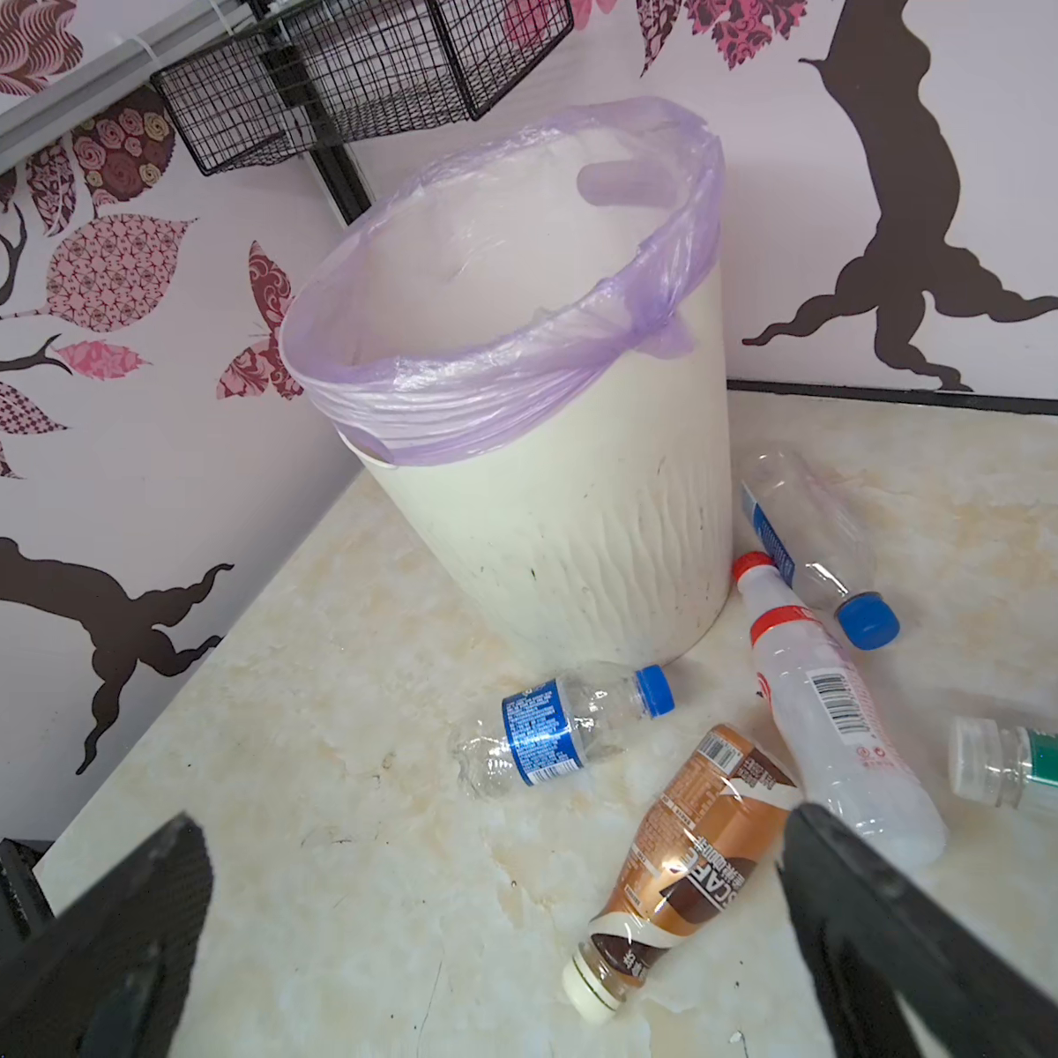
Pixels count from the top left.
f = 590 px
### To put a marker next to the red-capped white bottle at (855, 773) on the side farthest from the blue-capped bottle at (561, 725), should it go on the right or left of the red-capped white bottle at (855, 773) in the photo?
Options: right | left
right

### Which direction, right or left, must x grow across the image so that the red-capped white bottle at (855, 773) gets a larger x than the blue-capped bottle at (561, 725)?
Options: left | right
right

